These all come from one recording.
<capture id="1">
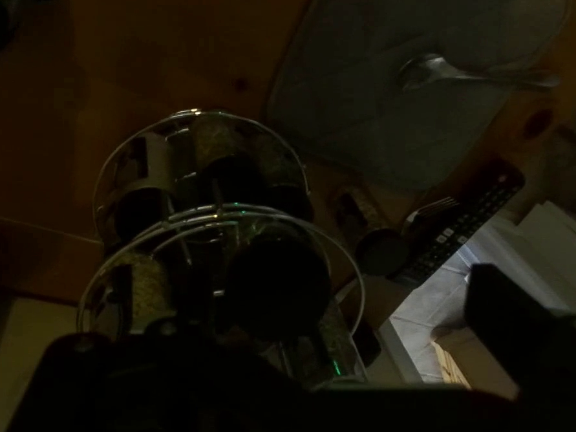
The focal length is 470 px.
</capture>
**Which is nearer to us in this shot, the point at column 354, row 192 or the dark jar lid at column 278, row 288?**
The dark jar lid at column 278, row 288.

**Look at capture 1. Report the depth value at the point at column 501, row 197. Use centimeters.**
48.8cm.

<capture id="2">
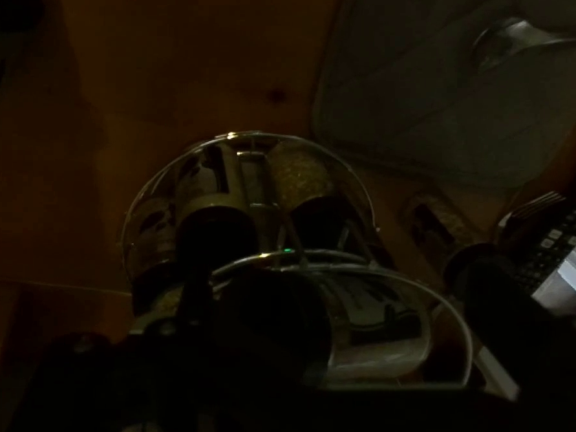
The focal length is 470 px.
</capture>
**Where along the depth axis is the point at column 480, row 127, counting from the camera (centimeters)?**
35.7cm.

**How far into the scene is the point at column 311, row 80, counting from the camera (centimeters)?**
31.7cm.

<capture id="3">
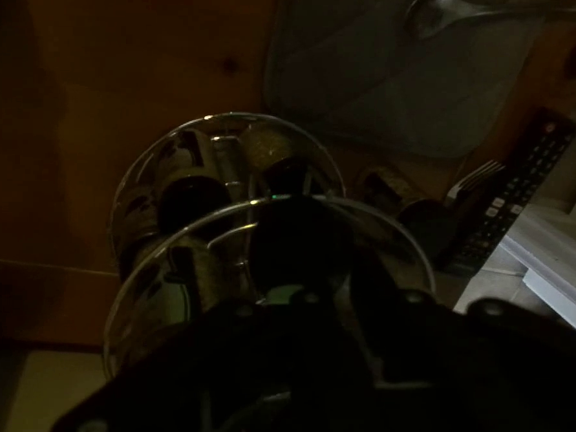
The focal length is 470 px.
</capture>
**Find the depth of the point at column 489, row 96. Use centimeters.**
39.8cm.

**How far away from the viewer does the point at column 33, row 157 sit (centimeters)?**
32.8cm.

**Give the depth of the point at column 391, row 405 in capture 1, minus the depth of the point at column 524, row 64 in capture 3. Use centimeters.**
-30.8cm.

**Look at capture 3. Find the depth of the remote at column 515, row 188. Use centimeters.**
43.3cm.

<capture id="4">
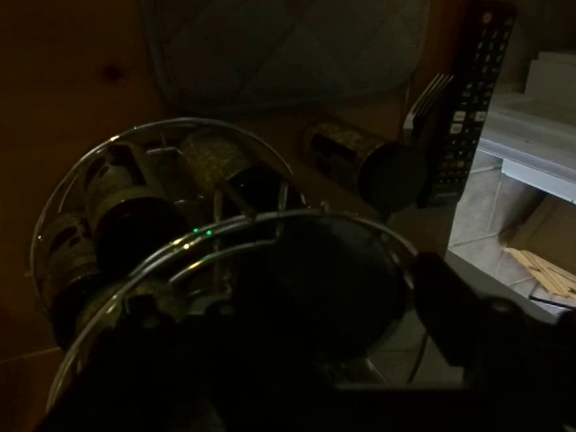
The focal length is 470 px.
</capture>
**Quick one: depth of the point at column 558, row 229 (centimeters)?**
180.6cm.

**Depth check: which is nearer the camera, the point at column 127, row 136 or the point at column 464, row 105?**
The point at column 127, row 136.

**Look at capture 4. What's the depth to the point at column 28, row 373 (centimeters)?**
33.2cm.

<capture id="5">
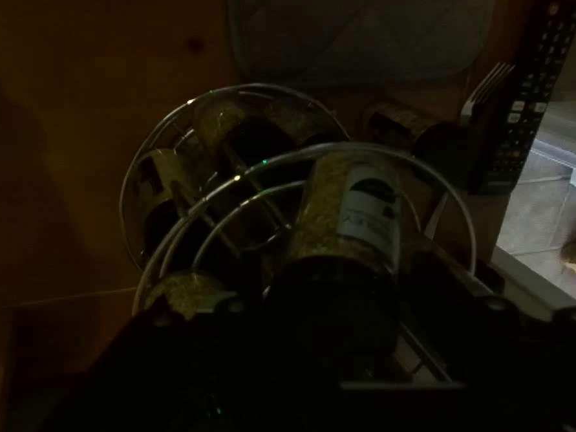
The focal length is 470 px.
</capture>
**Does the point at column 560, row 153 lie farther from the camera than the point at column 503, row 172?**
Yes.

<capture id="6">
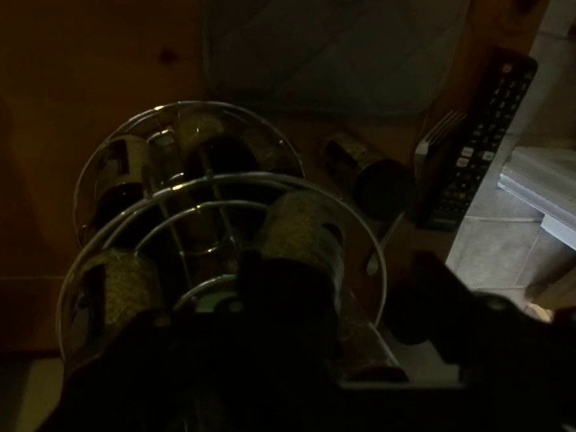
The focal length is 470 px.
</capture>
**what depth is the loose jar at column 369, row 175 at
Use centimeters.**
33.9cm.

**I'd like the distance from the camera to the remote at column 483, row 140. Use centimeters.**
42.7cm.

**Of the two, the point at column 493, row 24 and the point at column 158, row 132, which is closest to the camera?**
The point at column 158, row 132.

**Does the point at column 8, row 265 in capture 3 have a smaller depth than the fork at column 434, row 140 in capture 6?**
Yes.

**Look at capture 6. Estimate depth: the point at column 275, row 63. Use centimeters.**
35.3cm.

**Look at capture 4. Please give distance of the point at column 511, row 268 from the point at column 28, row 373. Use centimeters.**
204.8cm.

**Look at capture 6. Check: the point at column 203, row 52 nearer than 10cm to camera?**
No.

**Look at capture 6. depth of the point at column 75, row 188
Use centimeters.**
34.9cm.

